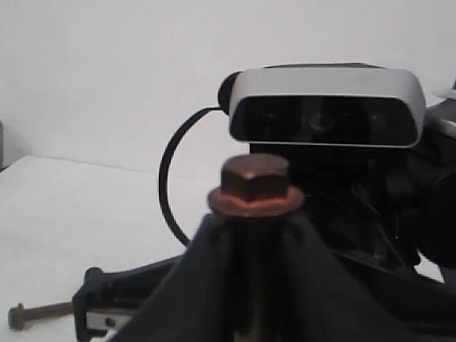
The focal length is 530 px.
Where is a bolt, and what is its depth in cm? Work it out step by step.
Location: (17, 315)
Edge pixels: (8, 316), (65, 315)
Size in pixels = sqrt((65 - 8)^2 + (316 - 315)^2) = 57 px
Physical size ≈ 4.5 cm
Distance from the camera = focal length * physical size / size in pixels = 530 * 4.5 / 57 = 41.8 cm
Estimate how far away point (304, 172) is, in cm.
22.2
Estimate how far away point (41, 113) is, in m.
0.847
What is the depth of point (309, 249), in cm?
9.6
